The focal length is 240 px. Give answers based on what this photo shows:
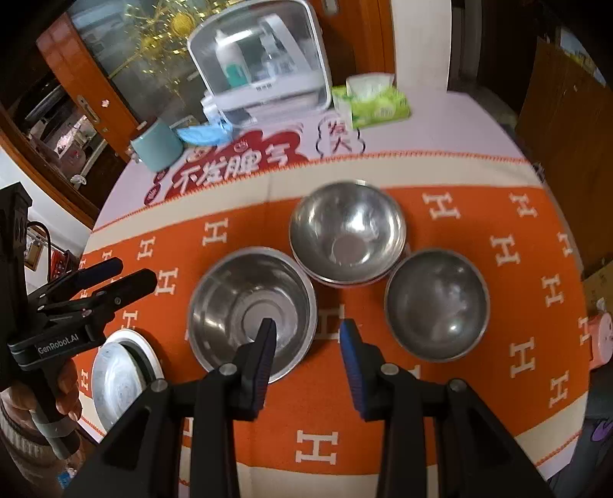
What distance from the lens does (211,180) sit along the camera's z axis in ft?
1.377

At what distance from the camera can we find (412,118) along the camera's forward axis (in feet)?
1.274

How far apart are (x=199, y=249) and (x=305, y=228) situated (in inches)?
7.69

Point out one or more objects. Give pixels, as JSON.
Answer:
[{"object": "plates", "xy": [115, 377]}]

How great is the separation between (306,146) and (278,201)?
14.1 cm

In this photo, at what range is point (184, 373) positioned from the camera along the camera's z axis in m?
0.268

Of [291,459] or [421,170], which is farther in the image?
[421,170]

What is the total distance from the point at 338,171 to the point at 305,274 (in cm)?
20.6

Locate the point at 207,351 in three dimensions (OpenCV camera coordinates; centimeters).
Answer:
(-11.3, 9.9, 23.4)

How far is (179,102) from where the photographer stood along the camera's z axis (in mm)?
526

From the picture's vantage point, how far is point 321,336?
257 mm

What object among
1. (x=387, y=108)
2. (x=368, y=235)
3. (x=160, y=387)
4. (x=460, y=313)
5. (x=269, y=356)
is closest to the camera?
(x=160, y=387)

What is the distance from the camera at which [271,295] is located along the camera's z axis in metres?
0.282

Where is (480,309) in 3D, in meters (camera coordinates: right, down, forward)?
(0.168, 0.045, 0.179)

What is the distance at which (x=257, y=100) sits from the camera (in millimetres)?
392

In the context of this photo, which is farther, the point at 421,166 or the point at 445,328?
the point at 421,166

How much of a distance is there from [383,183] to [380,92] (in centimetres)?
21.9

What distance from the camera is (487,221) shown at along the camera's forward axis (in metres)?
0.266
